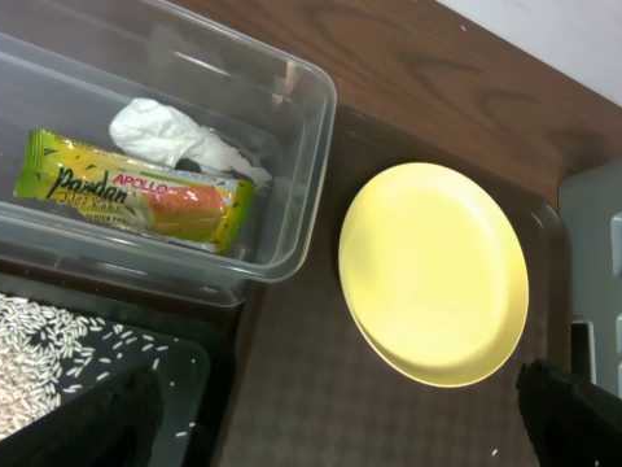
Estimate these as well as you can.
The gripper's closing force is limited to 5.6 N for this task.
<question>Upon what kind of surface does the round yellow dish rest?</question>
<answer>A dark brown, textured tray or mat</answer>
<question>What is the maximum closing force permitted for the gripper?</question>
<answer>The maximum permitted closing force is 5.6 N.</answer>
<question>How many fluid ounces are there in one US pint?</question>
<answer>16 US fluid ounces</answer>
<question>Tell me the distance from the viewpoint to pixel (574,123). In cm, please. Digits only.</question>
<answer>49.4</answer>
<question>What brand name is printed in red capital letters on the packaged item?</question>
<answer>The packaged item bears the brand name "APOLLO".</answer>
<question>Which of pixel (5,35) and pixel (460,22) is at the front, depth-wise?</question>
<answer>pixel (5,35)</answer>
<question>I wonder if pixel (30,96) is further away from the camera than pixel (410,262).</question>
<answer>nope</answer>
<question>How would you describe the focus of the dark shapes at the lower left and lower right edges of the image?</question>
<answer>The dark shapes at the lower edges appear blurred and lack clear detail.</answer>
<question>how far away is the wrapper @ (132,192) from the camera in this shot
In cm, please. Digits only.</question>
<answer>27.7</answer>
